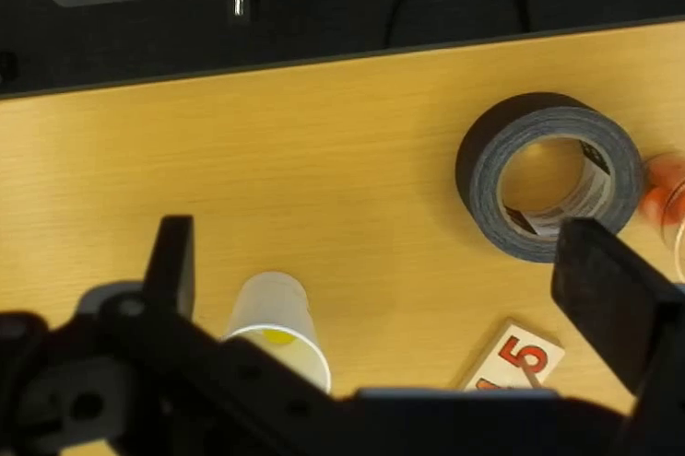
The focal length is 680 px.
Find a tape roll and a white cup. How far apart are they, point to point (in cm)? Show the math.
Tape roll: at (536, 117), depth ≈ 47.3 cm
White cup: at (269, 315), depth ≈ 48.3 cm
Offset across the image ≈ 23.4 cm
Depth offset = 48.3 - 47.3 = 1.0 cm
Distance = √(offset across the image² + depth offset²) = √(23.4² + 1.0²) = 23.4 cm
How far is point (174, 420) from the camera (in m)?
0.097
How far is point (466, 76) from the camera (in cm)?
51.7
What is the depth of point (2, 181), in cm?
57.4
